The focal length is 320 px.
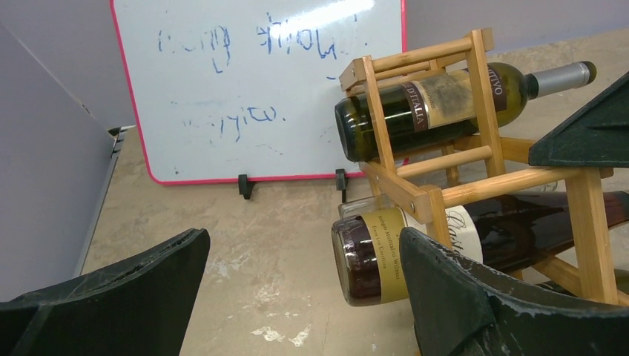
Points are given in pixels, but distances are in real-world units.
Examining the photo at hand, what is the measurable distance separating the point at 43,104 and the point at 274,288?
493 mm

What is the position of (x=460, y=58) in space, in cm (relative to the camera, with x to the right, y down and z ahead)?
(14.2, -12.3, 31.9)

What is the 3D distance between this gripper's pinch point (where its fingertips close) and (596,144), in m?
0.179

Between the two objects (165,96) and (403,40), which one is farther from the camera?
(165,96)

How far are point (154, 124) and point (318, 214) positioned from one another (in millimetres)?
296

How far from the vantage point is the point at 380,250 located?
0.233m

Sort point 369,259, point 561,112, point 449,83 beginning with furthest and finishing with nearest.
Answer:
point 561,112 → point 449,83 → point 369,259

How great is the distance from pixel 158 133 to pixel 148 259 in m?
0.464

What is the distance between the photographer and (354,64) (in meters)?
0.293

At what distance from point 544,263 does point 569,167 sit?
4.39 inches

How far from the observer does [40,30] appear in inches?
19.77

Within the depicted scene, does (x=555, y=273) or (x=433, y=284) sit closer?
(x=433, y=284)

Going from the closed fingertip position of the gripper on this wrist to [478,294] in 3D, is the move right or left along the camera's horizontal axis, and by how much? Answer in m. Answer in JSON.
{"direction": "right", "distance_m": 0.047}

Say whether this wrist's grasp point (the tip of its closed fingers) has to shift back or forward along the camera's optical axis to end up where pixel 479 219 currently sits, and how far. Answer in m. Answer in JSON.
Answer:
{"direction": "forward", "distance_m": 0.102}

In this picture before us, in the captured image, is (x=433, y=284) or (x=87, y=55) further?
(x=87, y=55)

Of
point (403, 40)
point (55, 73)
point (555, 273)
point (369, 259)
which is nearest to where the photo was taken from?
point (369, 259)

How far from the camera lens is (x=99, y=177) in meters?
0.608

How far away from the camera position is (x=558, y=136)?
0.195 m

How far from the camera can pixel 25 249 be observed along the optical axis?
0.439m

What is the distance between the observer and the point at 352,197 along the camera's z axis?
0.482 metres

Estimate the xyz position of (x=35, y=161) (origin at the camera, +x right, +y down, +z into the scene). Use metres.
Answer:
(-0.438, -0.030, 0.486)

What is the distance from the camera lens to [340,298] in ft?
1.320

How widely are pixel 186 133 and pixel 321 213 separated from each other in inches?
9.68

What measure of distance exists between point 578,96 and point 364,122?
0.454m

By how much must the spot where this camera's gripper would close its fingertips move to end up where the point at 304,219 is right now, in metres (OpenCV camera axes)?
(-0.014, 0.033, 0.326)

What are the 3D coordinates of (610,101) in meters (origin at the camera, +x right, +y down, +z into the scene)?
(0.165, -0.045, 0.178)

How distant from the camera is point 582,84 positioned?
0.351 metres
